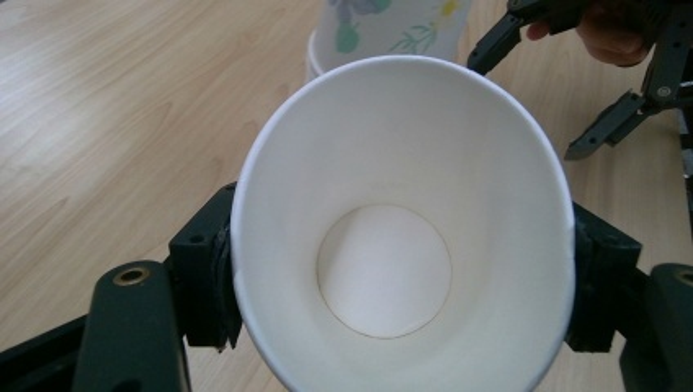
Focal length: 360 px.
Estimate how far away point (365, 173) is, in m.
0.109
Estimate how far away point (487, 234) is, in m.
0.093
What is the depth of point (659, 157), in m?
0.324
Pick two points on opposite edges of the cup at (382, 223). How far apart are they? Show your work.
Physical size ≈ 6.9 cm
Endpoints: (231, 223), (572, 223)
Size in the image = 572 − 231 = 341 px
